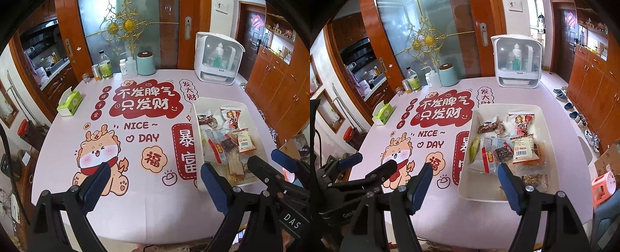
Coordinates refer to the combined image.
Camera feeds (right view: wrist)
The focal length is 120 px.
For the log: distance between the teal canister @ (448, 75) and the spot at (386, 220)?
1: 2.613 meters 2: 4.776 meters 3: 0.782 meters 4: 1.429 meters
-> 3
For the log: distance between the spot at (494, 72) and the spot at (548, 67)?
1: 5.401 meters 2: 1.487 meters 3: 2.834 meters
-> 3
For the log: distance between the pink printed tablecloth @ (445, 209) and the spot at (410, 49)?
1: 0.924 meters 2: 3.423 meters 3: 1.430 meters 4: 2.212 meters
-> 1
For the log: distance between the white rectangular tray @ (544, 124) and the green tissue box @ (382, 114)?
1: 0.790 meters 2: 1.366 meters
-> 1
For the log: distance between the spot at (555, 107) and the spot at (516, 54)?
1: 0.151 meters 2: 0.069 meters 3: 0.728 meters 4: 0.331 meters
-> 4
does the white rectangular tray @ (544, 124) sit further than 0.6 meters away from the lens
1: No 2: Yes
-> 1
Estimate how far from the lens the pink printed tablecloth @ (445, 209) is.
1: 0.096 meters 2: 0.056 meters 3: 0.284 meters 4: 0.166 meters
-> 3
